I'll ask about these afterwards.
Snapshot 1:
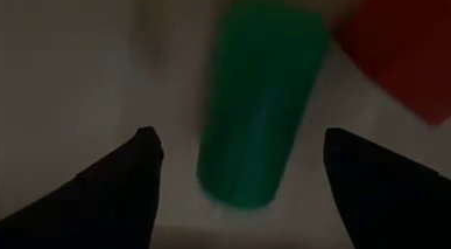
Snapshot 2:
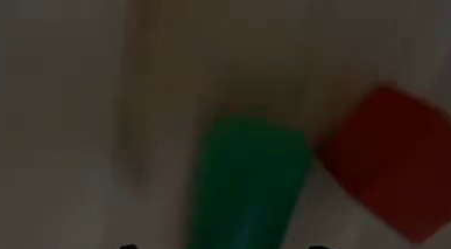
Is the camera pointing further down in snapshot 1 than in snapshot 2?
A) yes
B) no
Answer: A
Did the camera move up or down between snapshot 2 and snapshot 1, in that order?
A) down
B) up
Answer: A
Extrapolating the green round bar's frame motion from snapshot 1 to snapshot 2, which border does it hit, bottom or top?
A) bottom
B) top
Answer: A
